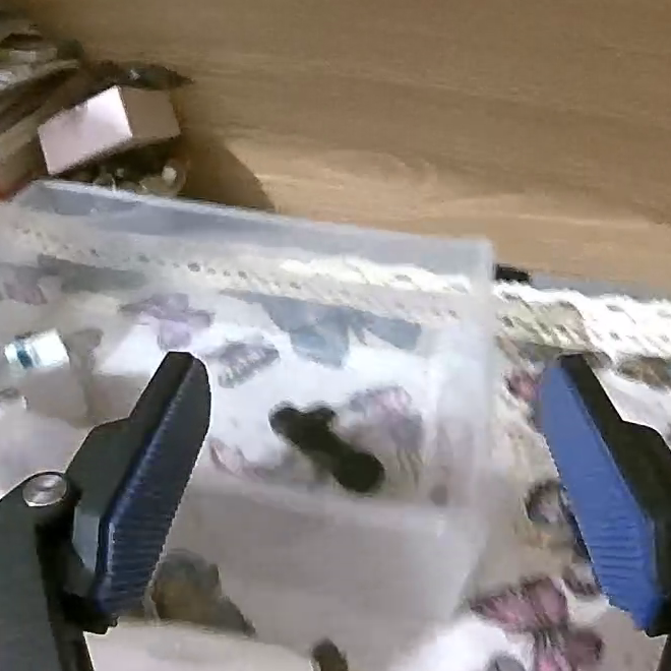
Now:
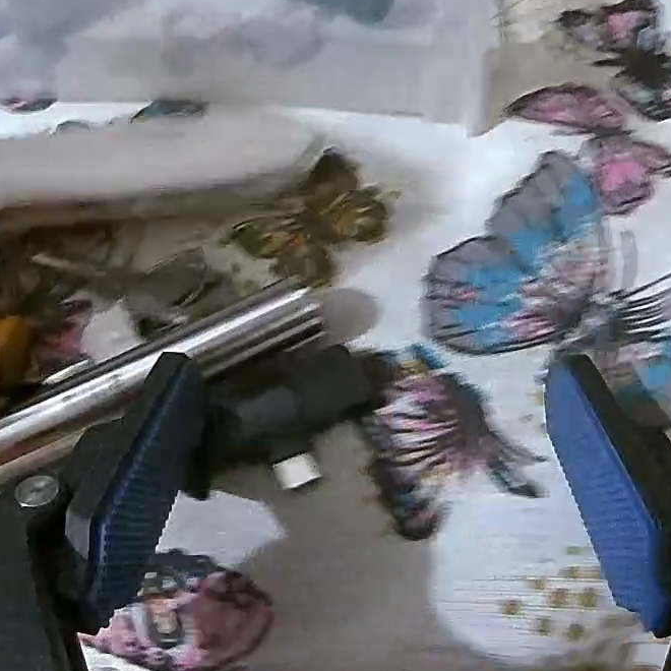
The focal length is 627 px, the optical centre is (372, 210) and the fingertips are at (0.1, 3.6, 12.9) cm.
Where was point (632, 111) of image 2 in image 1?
[575, 594]
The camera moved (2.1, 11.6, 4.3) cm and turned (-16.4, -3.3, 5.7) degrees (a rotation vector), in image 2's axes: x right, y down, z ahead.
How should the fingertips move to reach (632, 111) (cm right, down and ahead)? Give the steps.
Same point in image 1: (575, 594)
Lens distortion: too large to triangulate
Depth ≈ 19.5 cm
Right of the camera ≈ 8.7 cm
Down from the camera ≈ -3.3 cm
From the fingertips = (right, down, depth) − fingertips = (8.7, -3.3, 19.5) − (0.1, 3.6, 12.9) = (8.6, -6.9, 6.6) cm
Would the fingertips close on that exact spot? no
